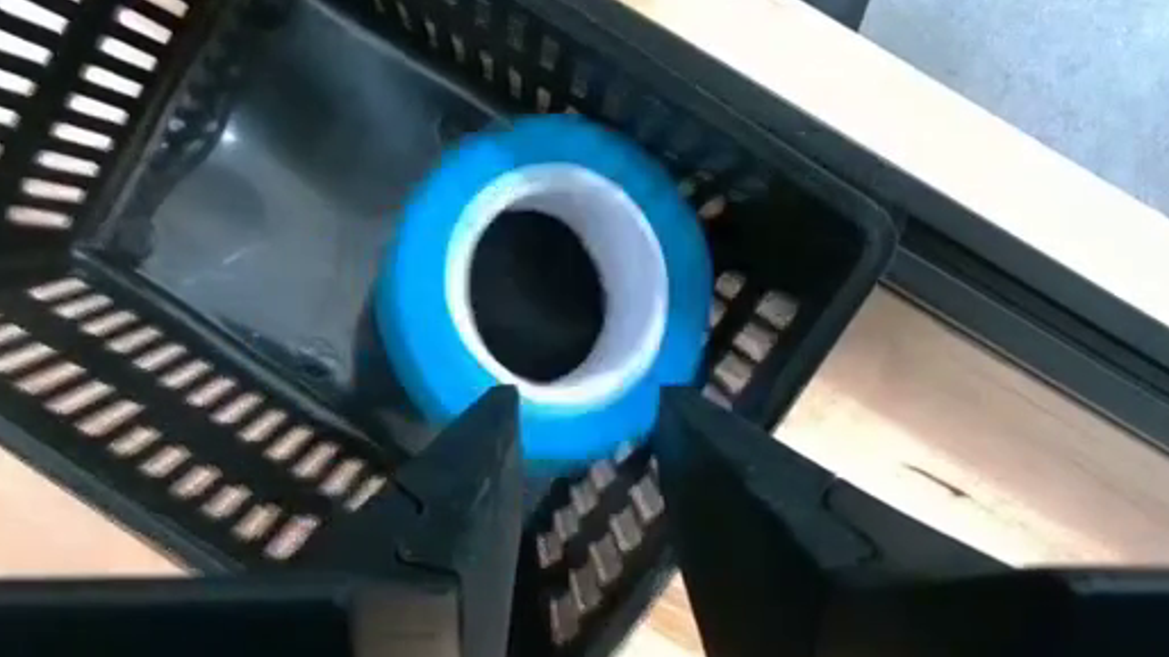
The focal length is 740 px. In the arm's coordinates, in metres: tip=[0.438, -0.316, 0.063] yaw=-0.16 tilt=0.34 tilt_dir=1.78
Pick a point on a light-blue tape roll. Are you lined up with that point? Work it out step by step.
Light-blue tape roll: pixel (549, 292)
Going straight down, the gripper lands at: (604, 372)
Gap right in the image: about -0.013 m
Gap up in the image: about 0.015 m
Image right, in the arm's axes = (cos(yaw), sin(yaw)) = (cos(-0.16), sin(-0.16)) = (0.987, -0.159)
Image up, in the arm's axes = (-sin(yaw), cos(yaw)) = (0.159, 0.987)
Move = gap right * image right + gap up * image up = -0.013 * (0.987, -0.159) + 0.015 * (0.159, 0.987) = (-0.010, 0.017) m
Goal = tip + move = (0.438, -0.316) + (-0.010, 0.017) = (0.428, -0.299) m
Distance to move = sqrt((-0.010)^2 + 0.017^2) = 0.01972 m
Lined up (within 0.02 m)? 0.01972 < 0.02, so yes
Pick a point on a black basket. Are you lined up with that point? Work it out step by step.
Black basket: pixel (83, 310)
Going straight down, the gripper lands at: (604, 372)
Gap right in the image: about -0.111 m
Gap up in the image: about 0.011 m
Image right, in the arm's axes = (cos(yaw), sin(yaw)) = (cos(-0.16), sin(-0.16)) = (0.987, -0.159)
Image up, in the arm's axes = (-sin(yaw), cos(yaw)) = (0.159, 0.987)
Move = gap right * image right + gap up * image up = -0.111 * (0.987, -0.159) + 0.011 * (0.159, 0.987) = (-0.108, 0.029) m
Goal = tip + move = (0.438, -0.316) + (-0.108, 0.029) = (0.330, -0.287) m
Distance to move = sqrt((-0.108)^2 + 0.029^2) = 0.112 m
Lined up (within 0.02 m)? 0.112 >= 0.02, so no
